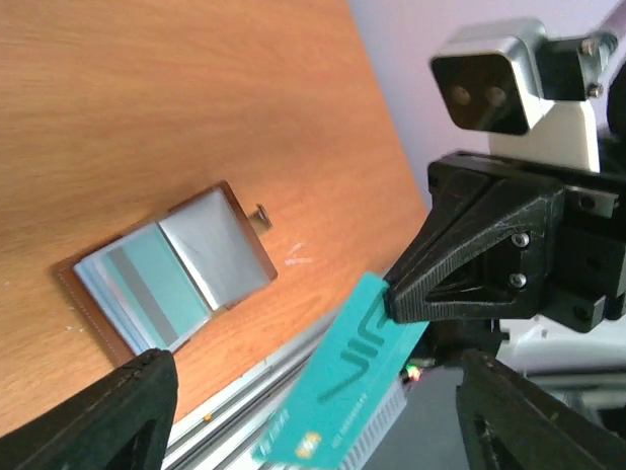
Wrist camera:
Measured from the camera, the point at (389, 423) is 48.9 cm away.
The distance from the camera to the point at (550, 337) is 40.2 cm.
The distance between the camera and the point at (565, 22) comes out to 57.8 cm.
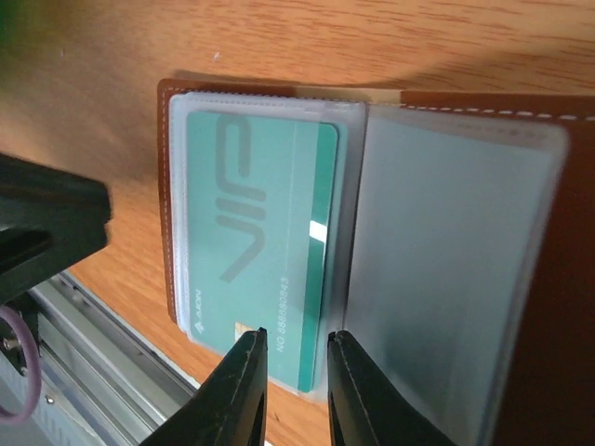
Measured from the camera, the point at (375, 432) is 5.2 cm away.
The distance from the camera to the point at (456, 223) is 8.4 cm.
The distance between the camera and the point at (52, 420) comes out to 27.5 cm.
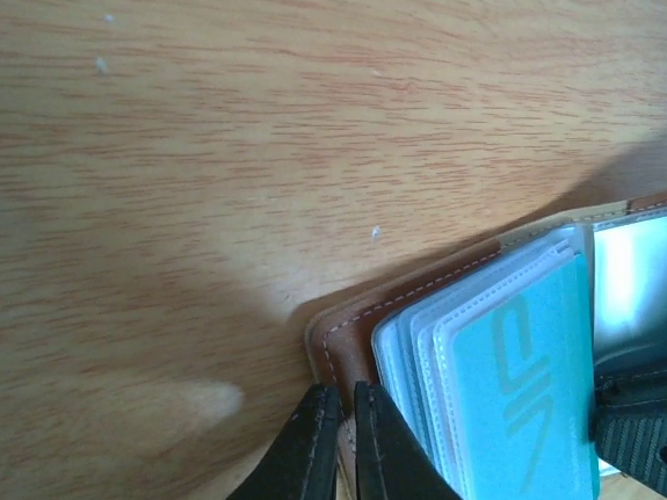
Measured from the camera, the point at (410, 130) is 10.2 cm away.
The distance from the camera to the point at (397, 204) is 10.4 cm.
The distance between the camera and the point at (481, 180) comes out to 11.5 cm.
